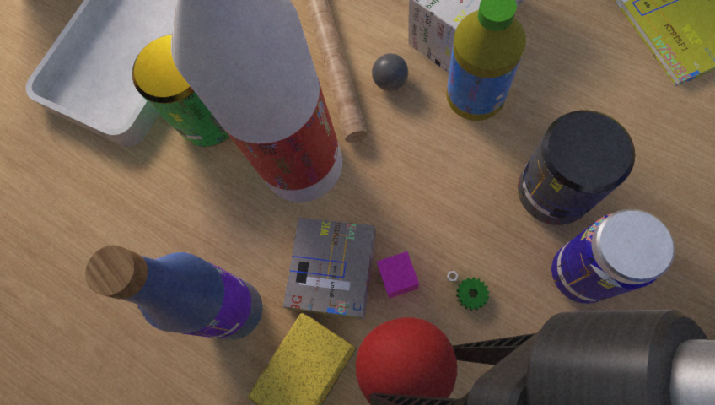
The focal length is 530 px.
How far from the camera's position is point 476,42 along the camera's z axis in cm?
45.8

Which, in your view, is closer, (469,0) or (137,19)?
(469,0)

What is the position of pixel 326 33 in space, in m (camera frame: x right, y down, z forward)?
(-0.034, -0.188, 0.586)

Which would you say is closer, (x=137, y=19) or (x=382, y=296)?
(x=382, y=296)

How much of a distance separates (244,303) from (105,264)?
0.17 meters

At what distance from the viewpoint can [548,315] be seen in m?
0.50

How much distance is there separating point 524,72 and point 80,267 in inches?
20.56

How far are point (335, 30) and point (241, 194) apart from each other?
0.694 ft

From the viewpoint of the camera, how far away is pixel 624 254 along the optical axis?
386 mm

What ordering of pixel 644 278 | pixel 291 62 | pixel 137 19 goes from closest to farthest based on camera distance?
pixel 291 62, pixel 644 278, pixel 137 19

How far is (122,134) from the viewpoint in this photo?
1.868ft

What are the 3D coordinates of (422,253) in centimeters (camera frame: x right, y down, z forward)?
(6.5, 5.1, 52.9)

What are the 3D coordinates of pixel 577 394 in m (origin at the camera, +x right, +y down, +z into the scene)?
(0.087, 0.076, 0.209)

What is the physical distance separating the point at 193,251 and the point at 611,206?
0.43 meters

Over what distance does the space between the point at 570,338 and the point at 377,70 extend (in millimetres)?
393

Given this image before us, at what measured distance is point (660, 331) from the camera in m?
0.20

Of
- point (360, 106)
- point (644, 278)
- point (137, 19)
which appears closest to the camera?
point (644, 278)

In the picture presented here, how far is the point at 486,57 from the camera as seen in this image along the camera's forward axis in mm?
461

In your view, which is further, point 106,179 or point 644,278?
point 106,179

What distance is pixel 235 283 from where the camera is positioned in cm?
45.6

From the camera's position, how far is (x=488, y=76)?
479mm

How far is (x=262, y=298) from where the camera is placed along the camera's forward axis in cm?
53.1

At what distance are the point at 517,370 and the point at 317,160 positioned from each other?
0.28 metres
